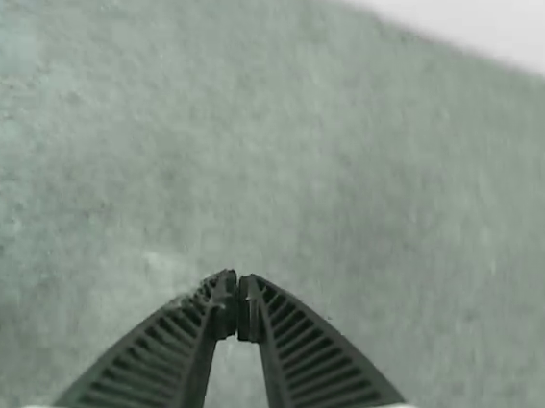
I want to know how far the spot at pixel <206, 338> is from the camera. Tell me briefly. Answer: Close to 105 millimetres.
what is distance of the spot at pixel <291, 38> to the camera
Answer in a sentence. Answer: It's 379 millimetres away.
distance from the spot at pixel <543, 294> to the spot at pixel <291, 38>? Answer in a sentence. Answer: The distance is about 306 millimetres.
